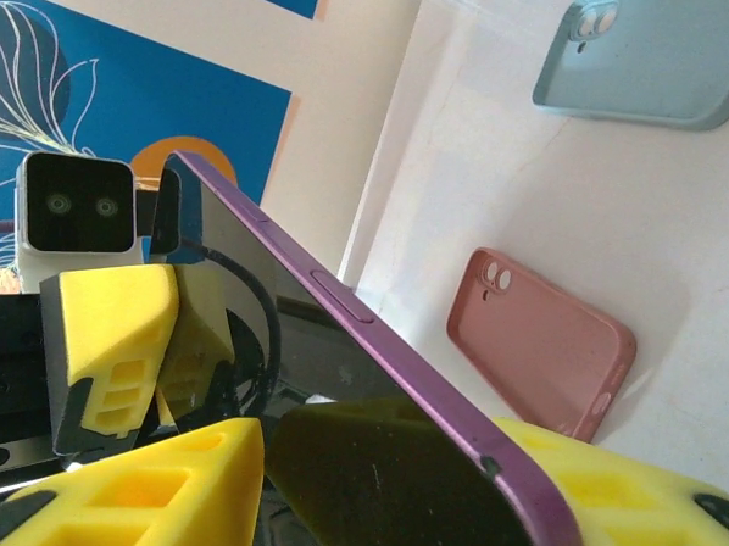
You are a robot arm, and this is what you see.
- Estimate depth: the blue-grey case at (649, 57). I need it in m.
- 0.253 meters
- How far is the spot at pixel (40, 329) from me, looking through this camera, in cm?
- 16.9 centimeters
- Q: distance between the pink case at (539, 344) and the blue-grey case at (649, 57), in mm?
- 166 millimeters
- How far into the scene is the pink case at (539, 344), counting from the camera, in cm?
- 27.7 centimeters
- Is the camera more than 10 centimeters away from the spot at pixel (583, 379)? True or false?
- True
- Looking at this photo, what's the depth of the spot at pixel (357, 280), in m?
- 0.613 meters
